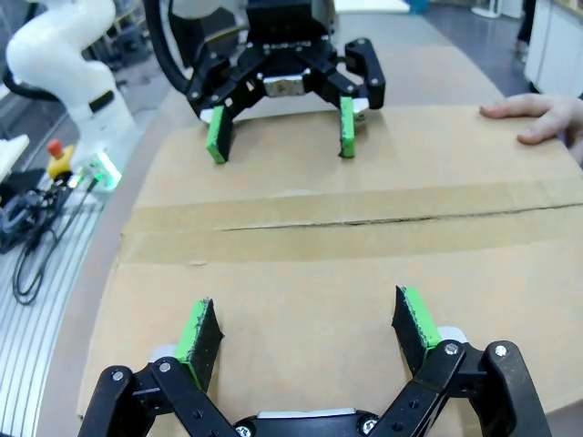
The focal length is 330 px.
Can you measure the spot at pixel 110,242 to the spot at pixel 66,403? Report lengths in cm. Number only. 19.2
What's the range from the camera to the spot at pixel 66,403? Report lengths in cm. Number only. 23.1
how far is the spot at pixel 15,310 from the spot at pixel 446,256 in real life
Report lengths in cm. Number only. 70.7
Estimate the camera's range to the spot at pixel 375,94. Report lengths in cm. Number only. 21.5
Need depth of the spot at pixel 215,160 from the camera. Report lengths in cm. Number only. 22.9
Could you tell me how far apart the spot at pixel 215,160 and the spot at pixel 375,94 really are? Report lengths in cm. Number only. 12.3
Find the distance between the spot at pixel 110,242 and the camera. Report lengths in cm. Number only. 35.2
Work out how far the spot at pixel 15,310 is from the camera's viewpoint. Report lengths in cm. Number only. 47.0
